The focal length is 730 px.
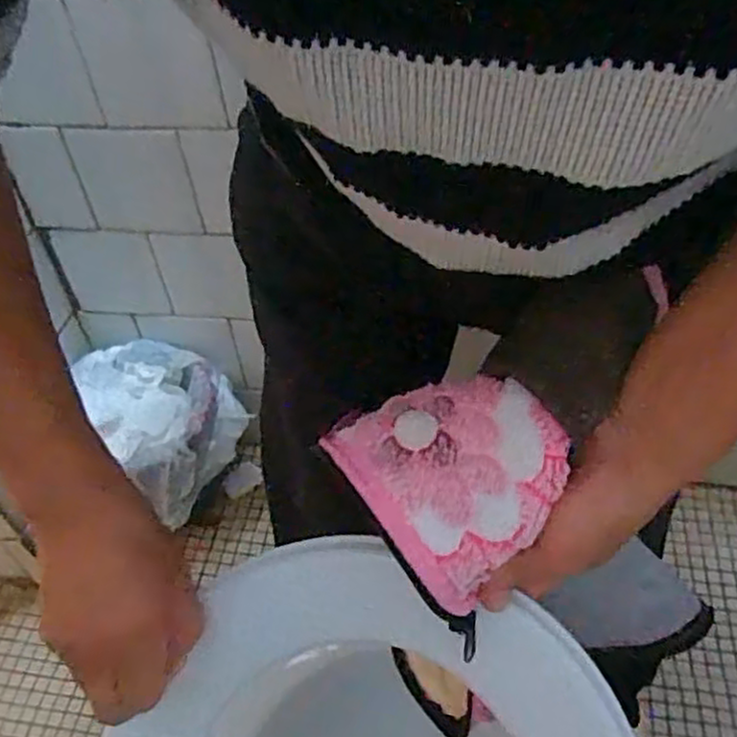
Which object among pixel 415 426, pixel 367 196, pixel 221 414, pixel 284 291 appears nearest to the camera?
pixel 367 196

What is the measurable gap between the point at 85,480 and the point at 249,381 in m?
0.779

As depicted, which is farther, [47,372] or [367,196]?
[47,372]

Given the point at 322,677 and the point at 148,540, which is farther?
the point at 322,677

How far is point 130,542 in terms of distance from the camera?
1.214 feet

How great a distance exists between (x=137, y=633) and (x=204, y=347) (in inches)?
31.19

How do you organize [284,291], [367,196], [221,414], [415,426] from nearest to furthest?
[367,196] < [415,426] < [284,291] < [221,414]

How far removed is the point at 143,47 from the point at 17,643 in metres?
0.850

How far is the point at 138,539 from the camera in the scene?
373mm

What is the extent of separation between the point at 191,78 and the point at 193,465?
0.515 meters

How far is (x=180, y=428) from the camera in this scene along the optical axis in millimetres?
1051

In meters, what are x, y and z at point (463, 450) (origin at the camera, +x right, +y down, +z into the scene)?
(0.045, 0.039, 0.344)

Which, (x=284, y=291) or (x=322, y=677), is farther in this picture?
(x=322, y=677)

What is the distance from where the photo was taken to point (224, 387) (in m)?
1.110

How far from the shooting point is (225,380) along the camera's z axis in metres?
1.117

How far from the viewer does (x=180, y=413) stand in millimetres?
1063

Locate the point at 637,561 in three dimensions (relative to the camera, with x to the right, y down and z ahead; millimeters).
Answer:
(256, 184, 693)

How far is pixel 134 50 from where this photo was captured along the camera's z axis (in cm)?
84.9

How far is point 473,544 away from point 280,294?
0.901ft

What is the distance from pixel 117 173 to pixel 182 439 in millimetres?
399

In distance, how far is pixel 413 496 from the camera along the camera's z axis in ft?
1.124

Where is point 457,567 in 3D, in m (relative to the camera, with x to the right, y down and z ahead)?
(0.041, 0.092, 0.337)

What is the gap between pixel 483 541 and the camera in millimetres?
337
